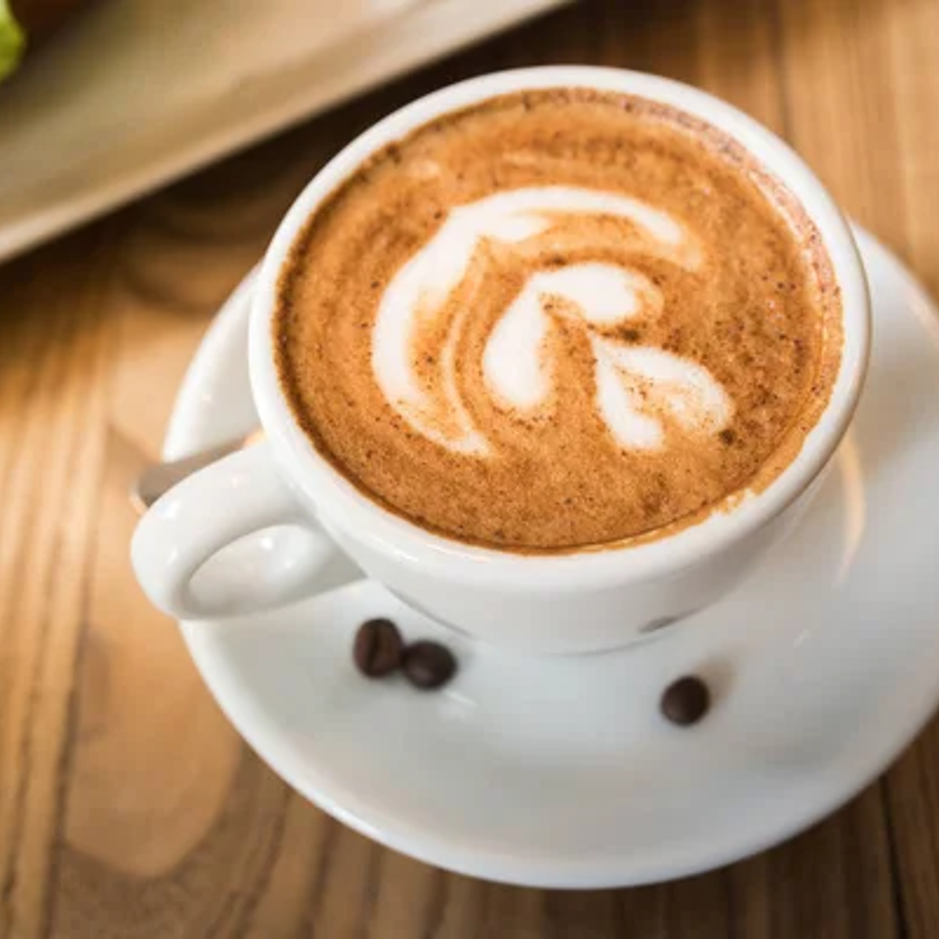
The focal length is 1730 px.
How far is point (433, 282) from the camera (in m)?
0.307
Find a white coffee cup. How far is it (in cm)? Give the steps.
Location: (456, 566)
Edges: (139, 581), (865, 320)
Apparent size = sqrt((865 - 139)**2 + (581 - 320)**2) = 771 px
Actual size ~ 12.6 cm
Depth = focal length * actual size / apparent size = 1730 * 12.6 / 771 = 28.3 cm
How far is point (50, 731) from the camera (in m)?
0.335
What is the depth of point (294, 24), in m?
0.394
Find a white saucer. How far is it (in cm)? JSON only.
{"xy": [595, 712], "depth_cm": 30.8}
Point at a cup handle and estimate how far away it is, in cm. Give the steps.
Location: (214, 529)
Edges: (142, 585), (296, 494)
Apparent size = sqrt((296 - 142)**2 + (585 - 494)**2) = 179 px
Actual size ~ 3.0 cm
Depth = focal length * actual size / apparent size = 1730 * 3.0 / 179 = 29.0 cm
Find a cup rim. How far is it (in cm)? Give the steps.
Location: (592, 559)
Edges: (278, 447), (860, 264)
Apparent size = sqrt((860 - 278)**2 + (447 - 264)**2) = 610 px
Actual size ~ 9.9 cm
Depth = focal length * actual size / apparent size = 1730 * 9.9 / 610 = 28.1 cm
